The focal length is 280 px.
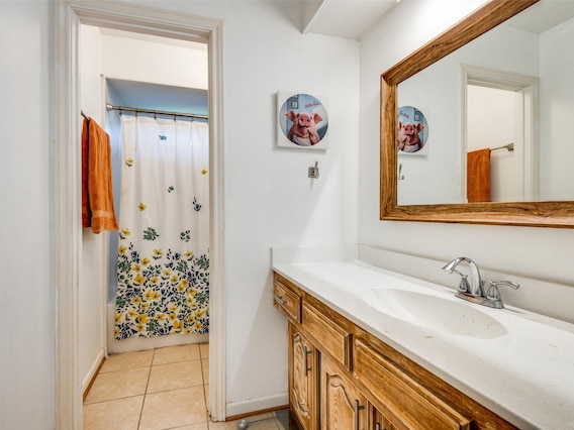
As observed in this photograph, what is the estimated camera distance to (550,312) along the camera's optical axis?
2.68ft

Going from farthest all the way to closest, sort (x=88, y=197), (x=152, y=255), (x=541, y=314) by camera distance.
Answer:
1. (x=152, y=255)
2. (x=88, y=197)
3. (x=541, y=314)

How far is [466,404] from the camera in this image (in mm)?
494

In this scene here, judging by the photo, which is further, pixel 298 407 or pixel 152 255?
pixel 152 255

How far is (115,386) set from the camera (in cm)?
174

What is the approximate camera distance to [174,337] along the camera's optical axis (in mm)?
2285

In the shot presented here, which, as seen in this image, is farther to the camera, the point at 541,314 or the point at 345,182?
the point at 345,182

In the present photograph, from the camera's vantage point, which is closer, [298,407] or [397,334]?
[397,334]

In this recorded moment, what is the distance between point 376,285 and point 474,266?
1.10 feet

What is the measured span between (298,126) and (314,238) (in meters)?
0.63

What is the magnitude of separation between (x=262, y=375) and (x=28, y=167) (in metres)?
1.45

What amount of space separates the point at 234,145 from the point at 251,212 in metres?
0.36

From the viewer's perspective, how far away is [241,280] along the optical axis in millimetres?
1505

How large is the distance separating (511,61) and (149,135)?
7.36 feet

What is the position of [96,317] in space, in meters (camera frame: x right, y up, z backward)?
(-1.34, -0.72, -1.92)

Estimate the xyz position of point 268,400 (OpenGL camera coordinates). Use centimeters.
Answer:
(-11, -102, -155)

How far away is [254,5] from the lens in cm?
151

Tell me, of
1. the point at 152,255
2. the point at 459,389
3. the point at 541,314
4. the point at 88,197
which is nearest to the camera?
the point at 459,389

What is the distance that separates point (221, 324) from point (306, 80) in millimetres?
1414

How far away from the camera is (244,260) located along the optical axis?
1507 mm

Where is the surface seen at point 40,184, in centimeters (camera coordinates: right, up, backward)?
(-102, 13, -112)

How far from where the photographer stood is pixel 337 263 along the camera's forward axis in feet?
5.14

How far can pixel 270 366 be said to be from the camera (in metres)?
1.56
